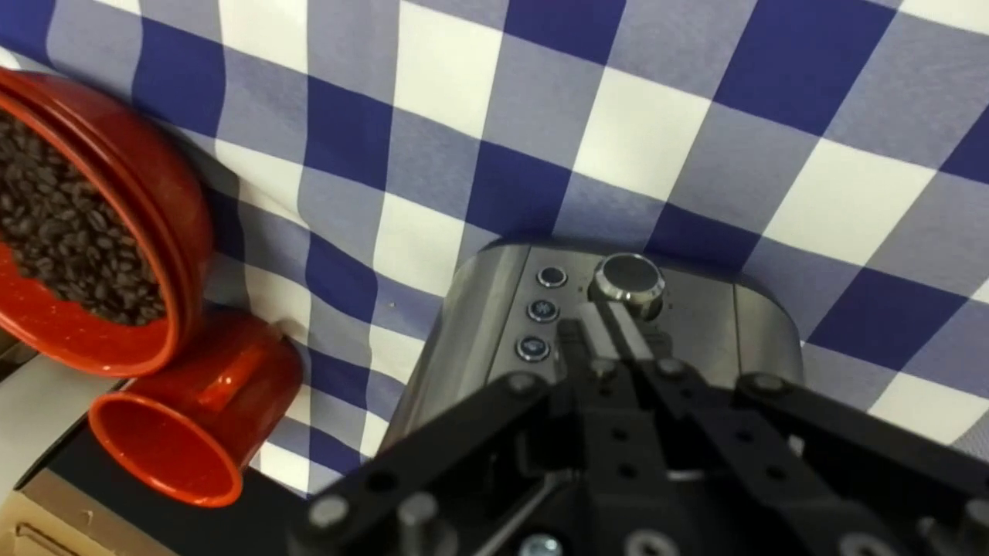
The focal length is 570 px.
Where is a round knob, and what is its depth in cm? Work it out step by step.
Pixel: (630, 279)
Opposite edges: (595, 269), (664, 296)
Size in the image = sqrt((664 - 595)^2 + (296 - 269)^2) = 74 px
Actual size ≈ 2.5 cm
Distance from the camera = focal length * actual size / size in the image = 570 * 2.5 / 74 = 19.3 cm
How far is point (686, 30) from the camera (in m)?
0.194
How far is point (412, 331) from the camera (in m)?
0.312
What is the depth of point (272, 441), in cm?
42.5
